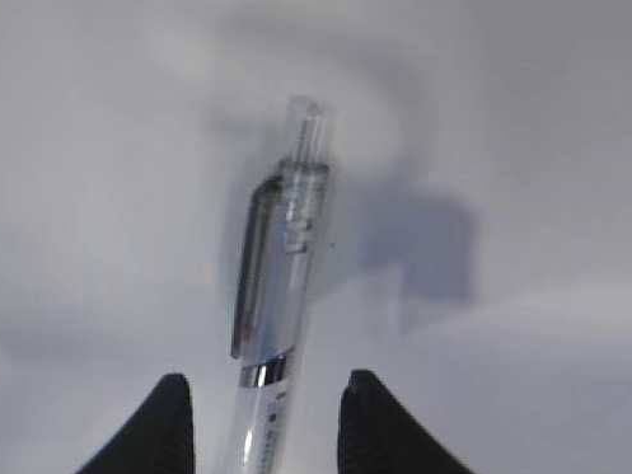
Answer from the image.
- end effector tip to the pen seen at x=274, y=360 distance: 2.2 cm
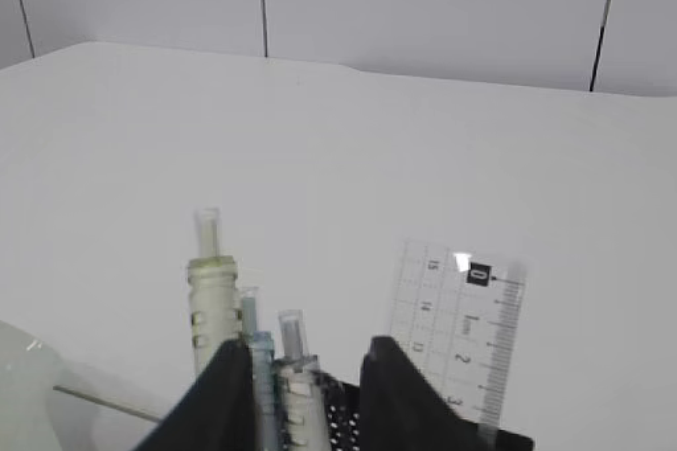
- end effector tip to the pen seen at x=311, y=439 distance: 4.1 cm
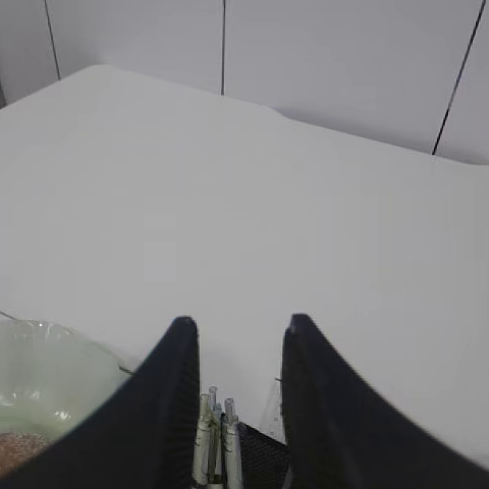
- end effector tip to the pen holder seen at x=257, y=448 distance: 23.2 cm
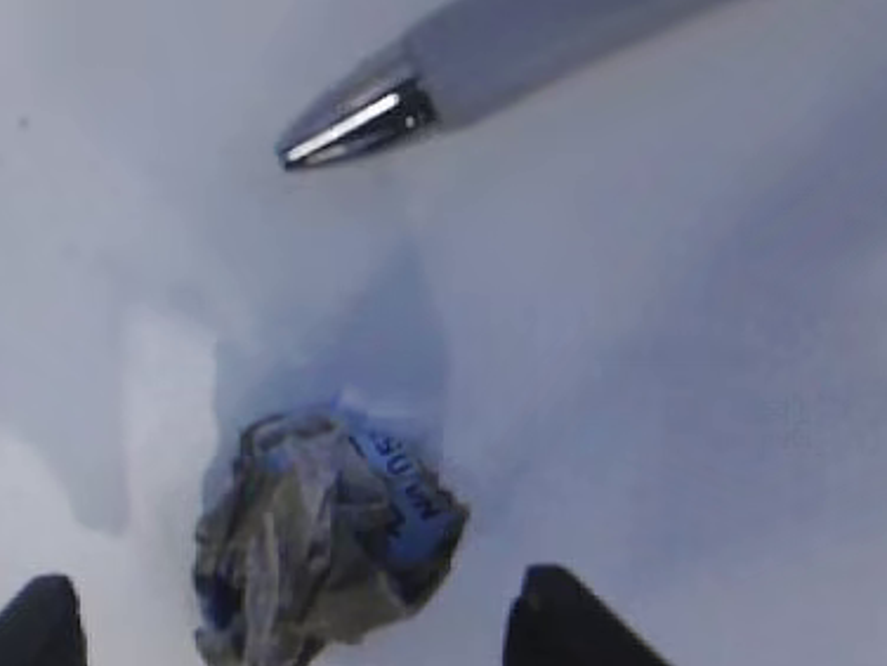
- end effector tip to the crumpled paper scrap distance: 0.7 cm
